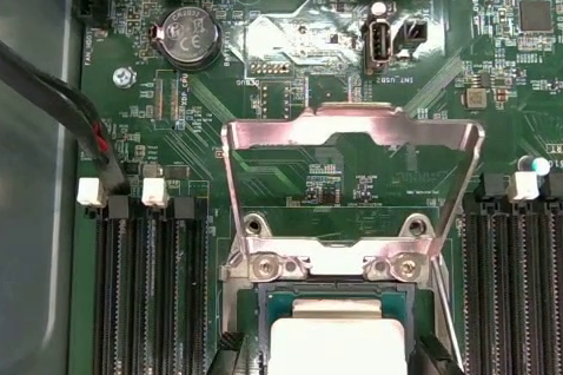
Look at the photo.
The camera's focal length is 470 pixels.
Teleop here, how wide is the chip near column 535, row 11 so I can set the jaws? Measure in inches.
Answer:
0.4 in
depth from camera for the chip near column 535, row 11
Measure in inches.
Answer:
6.5 in
